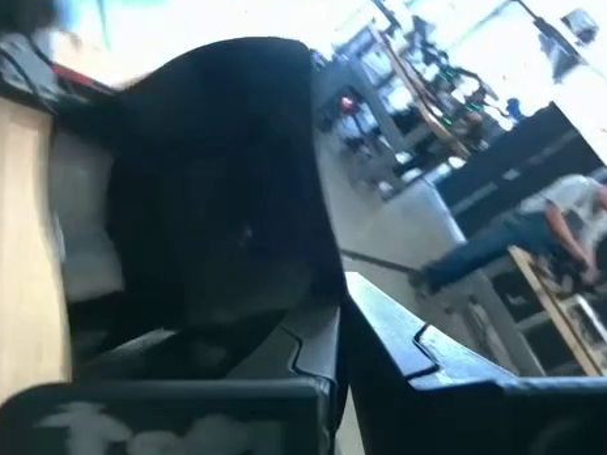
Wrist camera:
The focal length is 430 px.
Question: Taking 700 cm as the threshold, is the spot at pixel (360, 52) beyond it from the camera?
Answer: no

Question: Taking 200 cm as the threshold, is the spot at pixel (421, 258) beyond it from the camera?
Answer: yes

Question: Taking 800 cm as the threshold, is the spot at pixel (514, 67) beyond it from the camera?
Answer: no

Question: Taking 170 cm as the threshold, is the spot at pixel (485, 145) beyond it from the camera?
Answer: yes

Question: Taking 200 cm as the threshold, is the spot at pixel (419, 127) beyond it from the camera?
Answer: yes

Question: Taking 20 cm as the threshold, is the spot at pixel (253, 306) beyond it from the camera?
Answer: no

